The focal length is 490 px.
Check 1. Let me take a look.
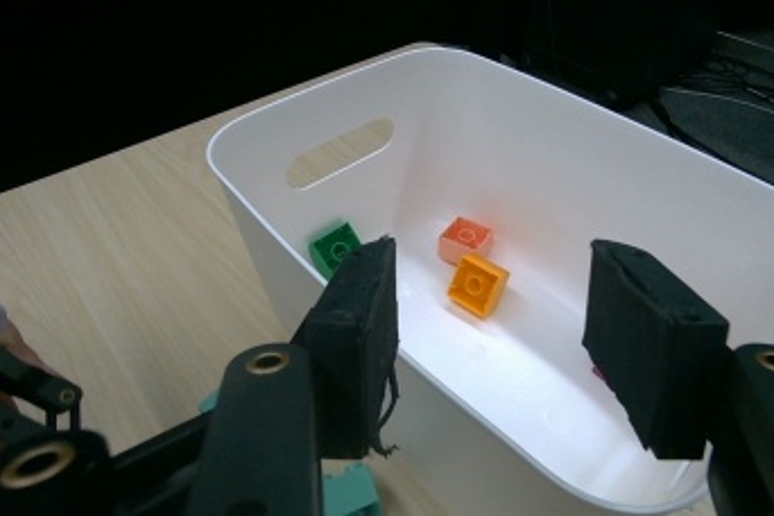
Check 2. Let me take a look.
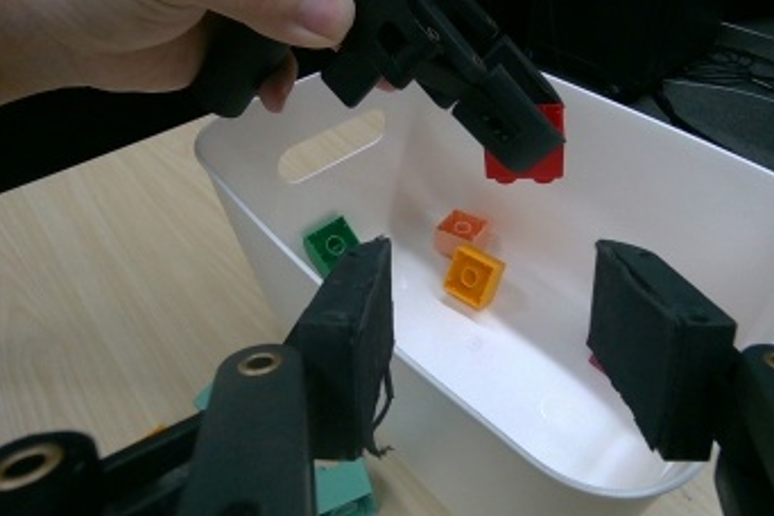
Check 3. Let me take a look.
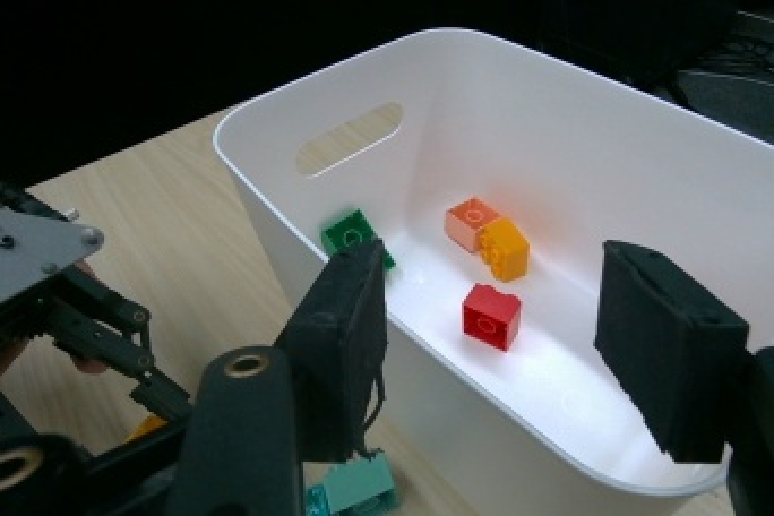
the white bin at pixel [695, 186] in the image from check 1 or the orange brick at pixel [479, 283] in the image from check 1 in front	The white bin
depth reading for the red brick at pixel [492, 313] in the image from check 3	0.297m
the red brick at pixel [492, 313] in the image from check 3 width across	0.036m
